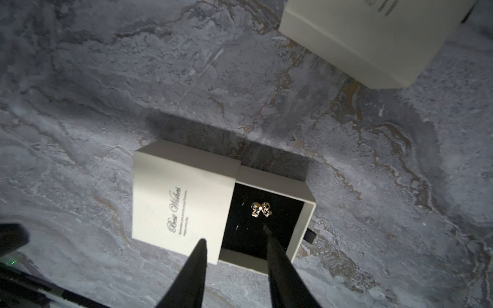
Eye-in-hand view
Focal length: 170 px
<question>From the wrist camera view, how far is the cream drawer-style jewelry box at x=176, y=191 from the fingertips? Report lengths in cm. Round it.</question>
<answer>I estimate 7 cm.</answer>
